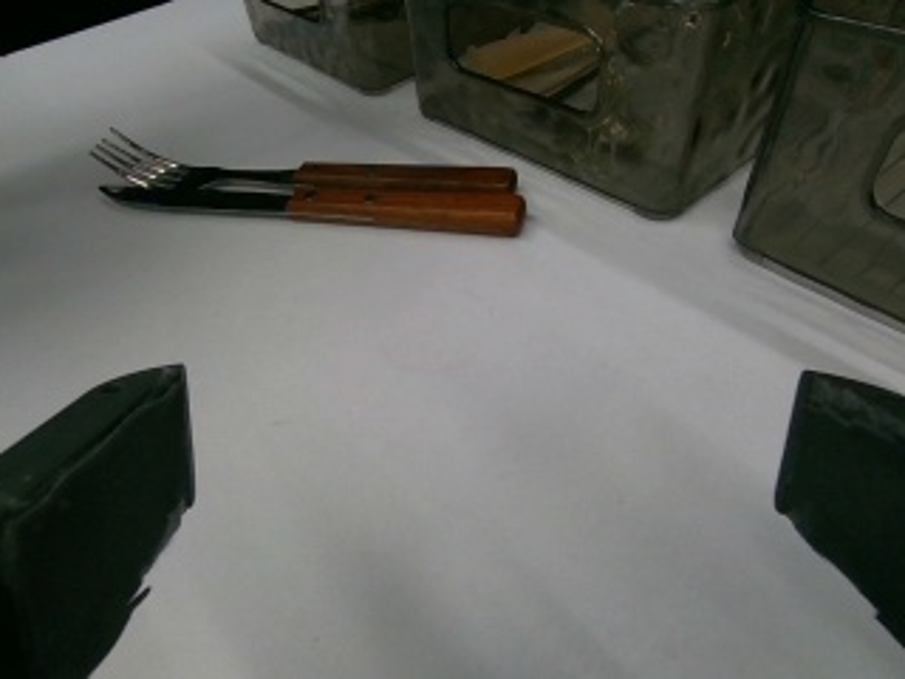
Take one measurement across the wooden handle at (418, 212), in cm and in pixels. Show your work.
Physical size ≈ 9.6 cm
Endpoints: (289, 210), (521, 215)
Size in the image = √((521 − 289)² + (215 − 210)²) = 232 px
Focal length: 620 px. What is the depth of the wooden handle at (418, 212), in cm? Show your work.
Distance from the camera = focal length × physical size ÷ size in the image = 620 × 9.6 ÷ 232 = 25.7 cm
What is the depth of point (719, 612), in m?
0.133
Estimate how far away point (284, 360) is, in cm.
20.5
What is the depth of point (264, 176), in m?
0.279
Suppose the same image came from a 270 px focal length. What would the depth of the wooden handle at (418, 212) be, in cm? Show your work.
Distance from the camera = focal length × physical size ÷ size in the image = 270 × 9.6 ÷ 232 = 11.2 cm
